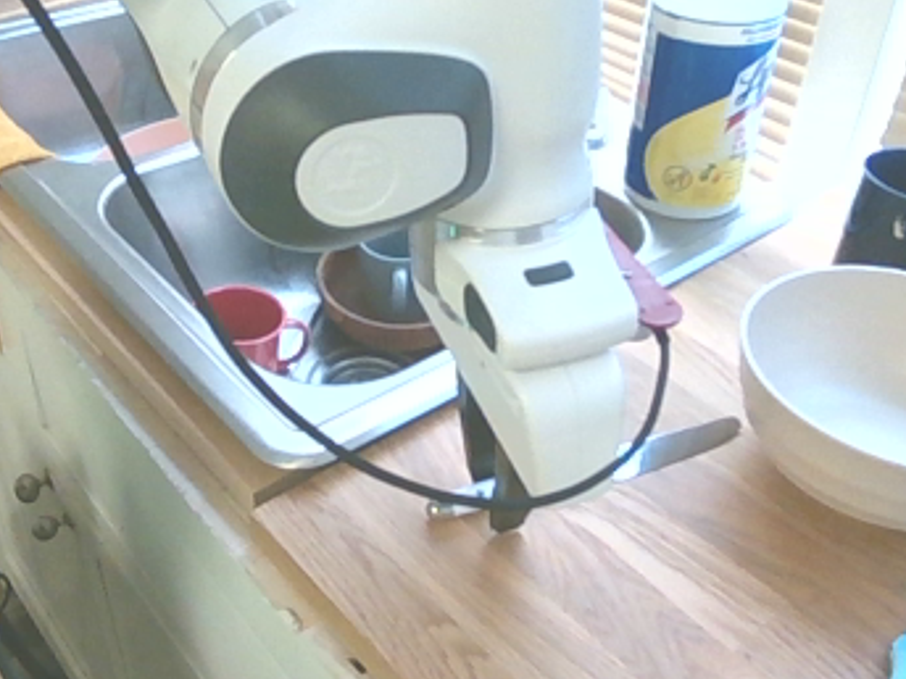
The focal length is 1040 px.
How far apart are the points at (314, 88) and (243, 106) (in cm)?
2.8
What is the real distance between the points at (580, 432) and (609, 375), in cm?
2.8
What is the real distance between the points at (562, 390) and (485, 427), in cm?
17.0
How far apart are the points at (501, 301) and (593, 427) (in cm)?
7.0
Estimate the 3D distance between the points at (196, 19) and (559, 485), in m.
0.26
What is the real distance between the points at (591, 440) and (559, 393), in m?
0.03
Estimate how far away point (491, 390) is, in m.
0.51
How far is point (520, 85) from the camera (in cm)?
41.6
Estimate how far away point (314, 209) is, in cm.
39.7
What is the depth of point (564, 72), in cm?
41.9
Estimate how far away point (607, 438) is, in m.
0.46
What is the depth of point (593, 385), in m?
0.45
